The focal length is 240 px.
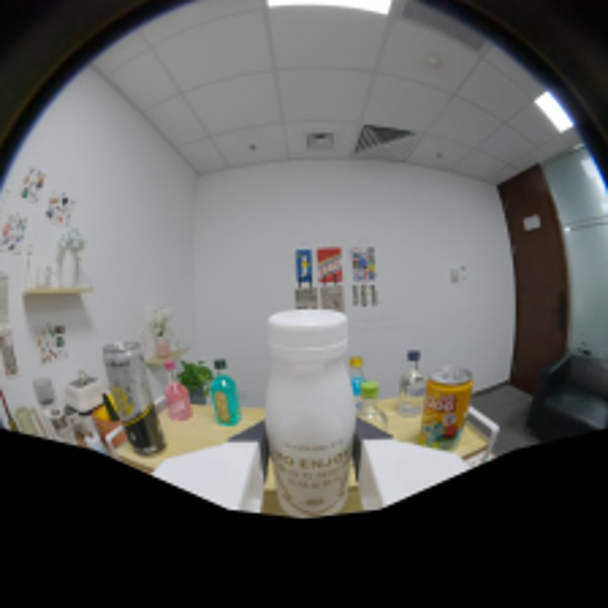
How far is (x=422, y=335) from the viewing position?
200.2cm

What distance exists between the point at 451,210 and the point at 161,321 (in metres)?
2.727

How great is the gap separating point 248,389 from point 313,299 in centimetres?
101.9

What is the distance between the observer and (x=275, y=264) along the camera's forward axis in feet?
6.570

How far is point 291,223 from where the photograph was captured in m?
1.988

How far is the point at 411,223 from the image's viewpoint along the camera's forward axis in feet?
6.453

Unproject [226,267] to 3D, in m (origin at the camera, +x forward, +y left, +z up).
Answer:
(2.011, 0.687, 0.340)

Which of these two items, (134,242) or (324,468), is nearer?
(324,468)

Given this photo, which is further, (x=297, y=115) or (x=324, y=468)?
(x=297, y=115)

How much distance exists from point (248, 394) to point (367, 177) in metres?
2.337

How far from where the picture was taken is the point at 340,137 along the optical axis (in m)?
1.601

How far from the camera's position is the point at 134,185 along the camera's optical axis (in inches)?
41.10

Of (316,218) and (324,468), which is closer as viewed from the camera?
(324,468)

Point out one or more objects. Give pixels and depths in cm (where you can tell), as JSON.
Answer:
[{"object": "dark door", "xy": [533, 272]}, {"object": "dark bottle", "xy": [139, 419], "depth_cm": 19.8}, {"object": "white bottle", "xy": [310, 413], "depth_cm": 8.8}, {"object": "small plant", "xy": [194, 375], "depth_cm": 132.4}, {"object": "teal bottle", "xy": [223, 397], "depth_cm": 30.6}, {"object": "yellow-and-red can", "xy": [446, 405], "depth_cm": 18.9}]

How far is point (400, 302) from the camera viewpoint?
6.543ft

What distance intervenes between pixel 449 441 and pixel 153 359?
5.001 ft

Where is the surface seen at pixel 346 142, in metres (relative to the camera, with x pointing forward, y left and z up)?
(1.679, -0.364, 1.419)

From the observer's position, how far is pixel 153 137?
108.3 centimetres
